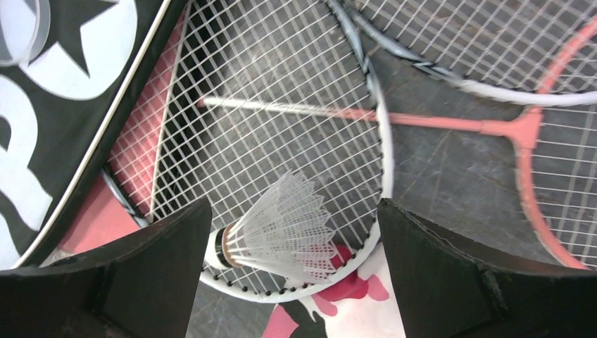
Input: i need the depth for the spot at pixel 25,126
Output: 206 mm
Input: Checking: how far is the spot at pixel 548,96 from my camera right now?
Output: 174 mm
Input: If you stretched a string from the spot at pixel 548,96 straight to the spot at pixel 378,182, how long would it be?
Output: 108 mm
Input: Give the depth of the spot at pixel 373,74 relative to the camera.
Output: 185 mm
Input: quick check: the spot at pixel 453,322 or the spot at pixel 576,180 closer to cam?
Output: the spot at pixel 453,322
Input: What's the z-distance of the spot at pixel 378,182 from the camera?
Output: 206 mm
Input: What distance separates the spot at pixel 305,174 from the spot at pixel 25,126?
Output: 194 mm
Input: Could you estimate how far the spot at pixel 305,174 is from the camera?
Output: 214 mm
